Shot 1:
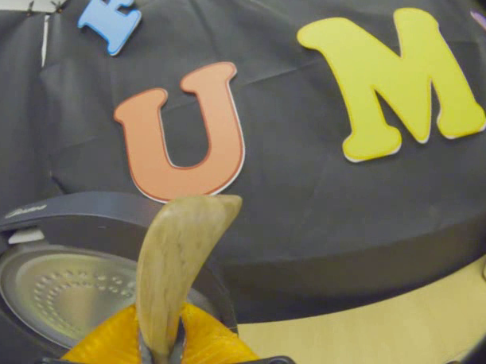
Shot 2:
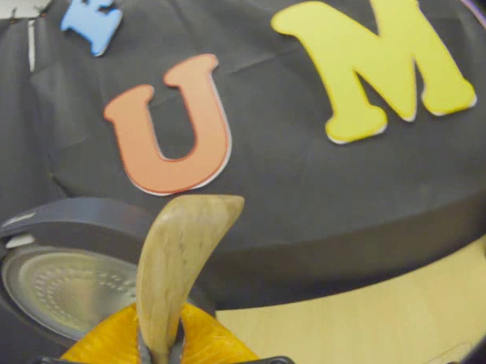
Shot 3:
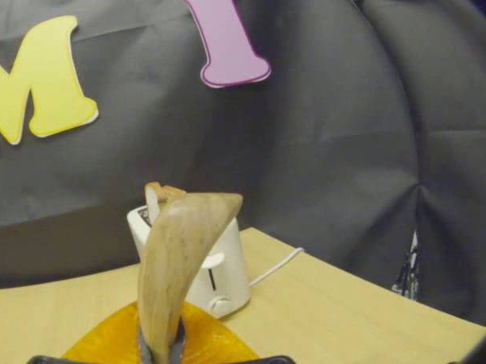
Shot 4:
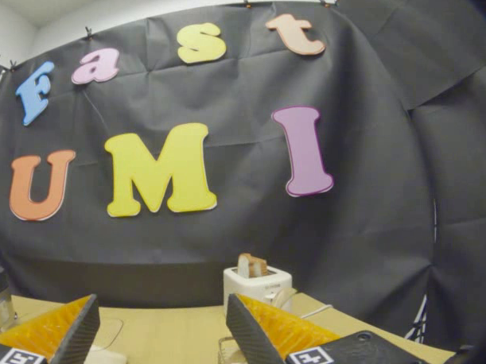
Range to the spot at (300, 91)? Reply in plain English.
The distance between the camera and the spot at (300, 91) comes out to 34.2 in.
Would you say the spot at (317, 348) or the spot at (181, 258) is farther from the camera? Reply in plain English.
Of the two, the spot at (317, 348) and the spot at (181, 258), the farther is the spot at (181, 258).
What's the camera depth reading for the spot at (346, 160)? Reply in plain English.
The estimated depth of the spot at (346, 160) from the camera is 32.3 in.
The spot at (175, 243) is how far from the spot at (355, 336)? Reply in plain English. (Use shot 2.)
The distance separating the spot at (355, 336) and the spot at (175, 243) is roughly 18.7 in.
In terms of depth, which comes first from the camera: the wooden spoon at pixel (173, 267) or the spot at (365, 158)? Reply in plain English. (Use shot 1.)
Of the spot at (365, 158) and the wooden spoon at pixel (173, 267), the one nearer the lens is the wooden spoon at pixel (173, 267).
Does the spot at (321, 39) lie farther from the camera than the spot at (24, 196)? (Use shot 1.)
Nope.
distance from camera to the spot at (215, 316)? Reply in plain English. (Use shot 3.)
Seen from the camera, the spot at (215, 316) lies at a depth of 11.6 in.
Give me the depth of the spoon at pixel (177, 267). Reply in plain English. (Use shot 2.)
From where the picture was taken, the spoon at pixel (177, 267) is about 3.4 in away.
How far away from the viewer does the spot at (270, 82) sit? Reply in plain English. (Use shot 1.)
The scene depth at the spot at (270, 82) is 19.6 in.
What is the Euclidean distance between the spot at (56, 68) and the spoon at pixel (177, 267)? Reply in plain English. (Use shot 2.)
Measured in 3D, the distance from the spot at (56, 68) to the spoon at pixel (177, 267) is 36.6 in.
